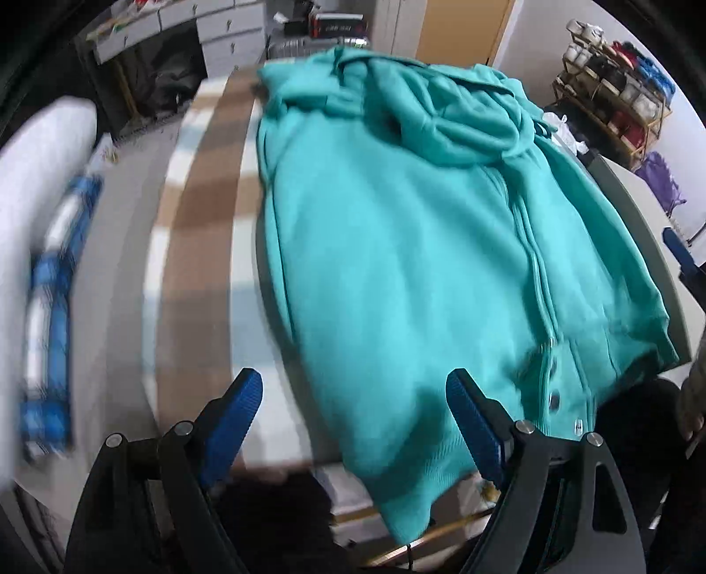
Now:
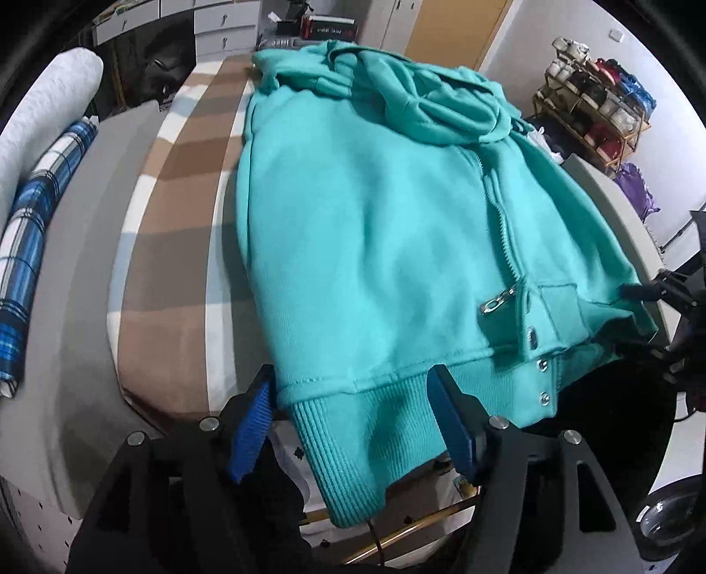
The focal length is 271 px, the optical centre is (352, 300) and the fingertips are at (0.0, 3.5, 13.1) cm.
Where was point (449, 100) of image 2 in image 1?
[467, 116]
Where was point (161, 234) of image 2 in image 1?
[183, 296]
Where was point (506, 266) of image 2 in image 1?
[538, 317]
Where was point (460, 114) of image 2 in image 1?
[480, 131]
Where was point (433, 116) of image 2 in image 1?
[453, 137]
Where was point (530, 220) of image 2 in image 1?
[560, 248]
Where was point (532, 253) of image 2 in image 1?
[563, 291]
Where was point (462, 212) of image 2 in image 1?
[492, 246]
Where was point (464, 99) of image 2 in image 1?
[483, 112]
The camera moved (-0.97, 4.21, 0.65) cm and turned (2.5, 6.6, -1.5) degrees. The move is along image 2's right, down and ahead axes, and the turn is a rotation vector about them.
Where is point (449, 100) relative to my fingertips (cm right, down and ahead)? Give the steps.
Match in image 1: (467, 116)
Lens distortion: too large to triangulate
Estimated depth ≈ 19.7 cm
Right of the camera ≈ 9.3 cm
Down from the camera ≈ -19.3 cm
From the fingertips = (right, down, depth) - fingertips = (9.3, -19.3, 19.7) - (0.0, 3.5, 13.1) = (9.3, -22.8, 6.6) cm
Would closing now pinch that exact spot? no
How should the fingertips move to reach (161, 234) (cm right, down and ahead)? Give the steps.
Match in image 1: (183, 296)
Lens distortion: too large to triangulate
Estimated depth ≈ 13.8 cm
Right of the camera ≈ -12.3 cm
Down from the camera ≈ -4.2 cm
From the fingertips = (right, down, depth) - fingertips = (-12.3, -4.2, 13.8) - (0.0, 3.5, 13.1) = (-12.3, -7.7, 0.7) cm
Would closing now pinch that exact spot? no
